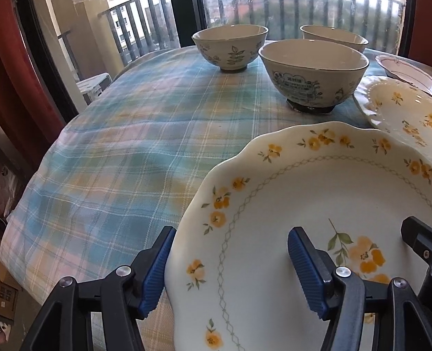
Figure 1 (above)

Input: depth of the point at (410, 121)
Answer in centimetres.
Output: 18.8 centimetres
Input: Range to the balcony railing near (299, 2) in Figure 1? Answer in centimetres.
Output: 130.5 centimetres
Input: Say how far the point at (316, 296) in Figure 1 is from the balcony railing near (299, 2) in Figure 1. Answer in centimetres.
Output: 212.8 centimetres
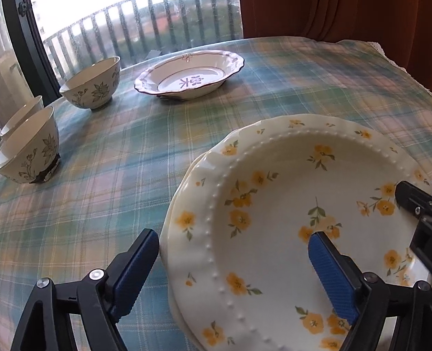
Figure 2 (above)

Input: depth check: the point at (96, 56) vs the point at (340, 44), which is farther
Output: the point at (96, 56)
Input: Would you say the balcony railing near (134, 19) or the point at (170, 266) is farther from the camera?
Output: the balcony railing near (134, 19)
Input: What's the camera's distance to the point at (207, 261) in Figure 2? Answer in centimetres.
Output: 10.3 centimetres
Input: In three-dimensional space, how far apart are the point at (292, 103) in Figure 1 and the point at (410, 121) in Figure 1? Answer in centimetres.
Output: 17.4 centimetres
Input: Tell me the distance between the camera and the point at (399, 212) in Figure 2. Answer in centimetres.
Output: 11.4 centimetres
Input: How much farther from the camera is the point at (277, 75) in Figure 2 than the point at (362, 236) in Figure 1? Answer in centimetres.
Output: 20.1 centimetres
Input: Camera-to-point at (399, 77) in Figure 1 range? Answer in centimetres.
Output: 21.8 centimetres
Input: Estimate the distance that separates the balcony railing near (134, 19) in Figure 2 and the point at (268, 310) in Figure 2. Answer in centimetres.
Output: 214.9 centimetres
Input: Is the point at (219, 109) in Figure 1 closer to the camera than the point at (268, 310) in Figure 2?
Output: no
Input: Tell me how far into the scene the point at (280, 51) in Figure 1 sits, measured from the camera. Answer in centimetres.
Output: 22.2 centimetres
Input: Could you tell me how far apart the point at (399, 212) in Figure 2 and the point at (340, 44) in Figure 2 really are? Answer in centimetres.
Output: 52.1 centimetres
